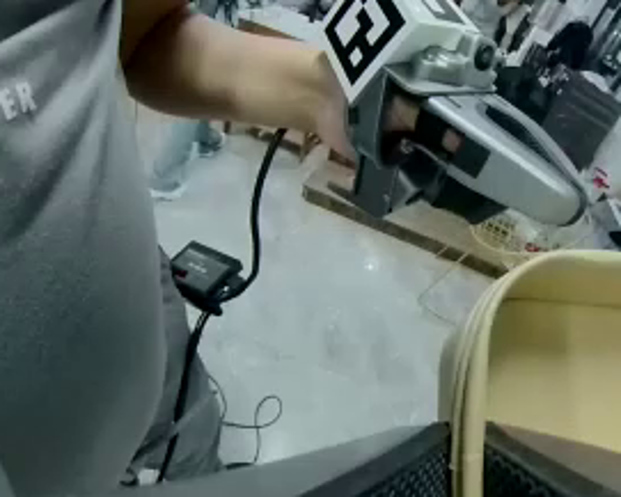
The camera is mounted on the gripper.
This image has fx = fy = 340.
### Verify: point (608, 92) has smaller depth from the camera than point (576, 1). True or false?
True

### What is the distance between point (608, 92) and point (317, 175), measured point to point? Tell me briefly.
Estimated: 1.90 metres.

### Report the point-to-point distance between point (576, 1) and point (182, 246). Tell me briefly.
~5.97 metres

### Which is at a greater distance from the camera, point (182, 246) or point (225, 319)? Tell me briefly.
Point (182, 246) is the farther one.

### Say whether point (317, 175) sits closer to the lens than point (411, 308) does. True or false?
False

